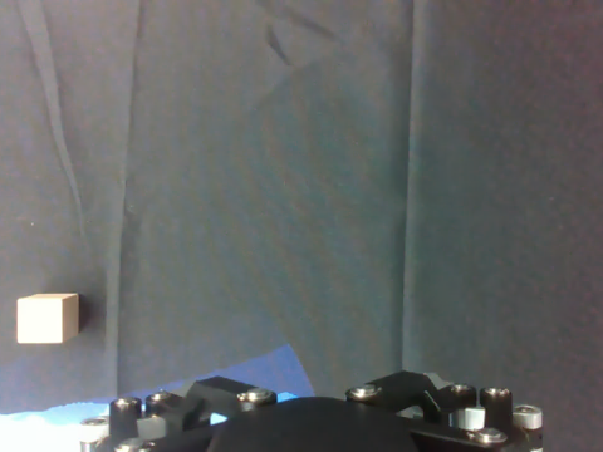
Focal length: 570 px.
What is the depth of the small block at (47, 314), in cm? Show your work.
Physical size ≈ 3.3 cm
Endpoints: (47, 294), (47, 343)
Apparent size = 343 - 294 = 49 px
Distance = focal length × physical size / apparent size = 570 × 3.3 / 49 = 38.4 cm
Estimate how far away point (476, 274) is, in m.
0.414
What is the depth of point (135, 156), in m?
0.409
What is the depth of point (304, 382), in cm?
41.2
